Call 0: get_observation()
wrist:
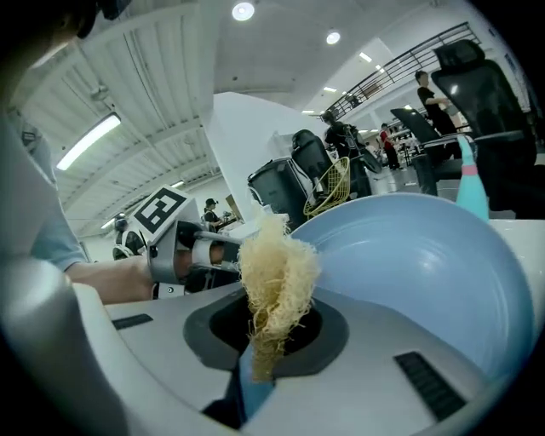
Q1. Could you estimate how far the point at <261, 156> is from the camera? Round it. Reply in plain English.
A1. That's 9 feet.

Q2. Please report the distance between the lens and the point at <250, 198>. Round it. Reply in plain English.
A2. About 6 feet from the camera.

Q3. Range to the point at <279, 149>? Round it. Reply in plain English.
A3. Depth: 9 feet.

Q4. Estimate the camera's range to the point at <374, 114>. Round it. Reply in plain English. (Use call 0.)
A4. Somewhere near 11 feet.

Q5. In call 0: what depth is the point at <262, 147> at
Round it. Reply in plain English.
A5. The point at <262, 147> sits about 9 feet away.

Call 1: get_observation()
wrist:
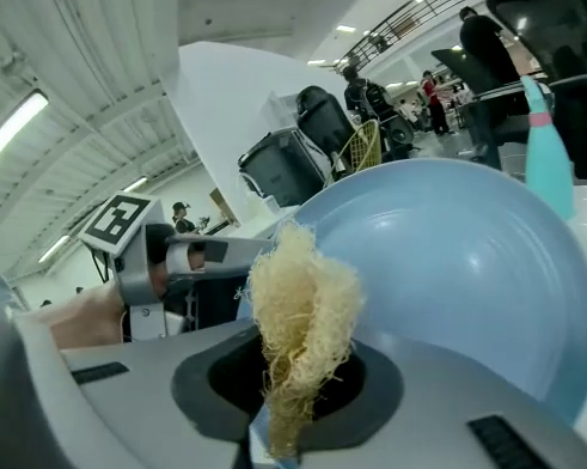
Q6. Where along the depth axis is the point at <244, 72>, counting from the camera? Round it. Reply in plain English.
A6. 8 feet.

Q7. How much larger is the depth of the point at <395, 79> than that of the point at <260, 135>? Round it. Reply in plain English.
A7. 4 feet farther.

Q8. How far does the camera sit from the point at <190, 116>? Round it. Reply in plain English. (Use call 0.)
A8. Roughly 6 feet.

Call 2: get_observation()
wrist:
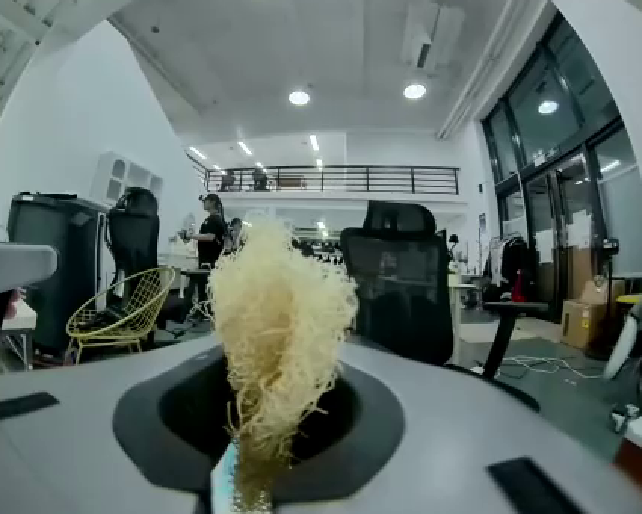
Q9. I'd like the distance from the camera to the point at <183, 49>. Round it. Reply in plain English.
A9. Estimated at 11 feet.

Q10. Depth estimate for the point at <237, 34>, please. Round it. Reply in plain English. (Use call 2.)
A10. That's 11 feet.

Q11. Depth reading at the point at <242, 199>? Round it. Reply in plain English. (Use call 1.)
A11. The point at <242, 199> sits about 6 feet away.

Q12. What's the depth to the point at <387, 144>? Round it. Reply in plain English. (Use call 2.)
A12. The camera is 20 feet from the point at <387, 144>.

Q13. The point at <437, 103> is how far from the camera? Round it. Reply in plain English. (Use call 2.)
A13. That's 17 feet.

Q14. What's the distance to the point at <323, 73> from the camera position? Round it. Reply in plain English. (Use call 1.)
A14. That's 10 feet.

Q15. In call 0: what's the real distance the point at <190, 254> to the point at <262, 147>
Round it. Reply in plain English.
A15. It comes to 10 feet.

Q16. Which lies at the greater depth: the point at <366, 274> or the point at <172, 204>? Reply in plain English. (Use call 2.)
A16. My answer is the point at <172, 204>.

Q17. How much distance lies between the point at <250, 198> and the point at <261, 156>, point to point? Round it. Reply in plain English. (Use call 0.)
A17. Just about 5 feet.

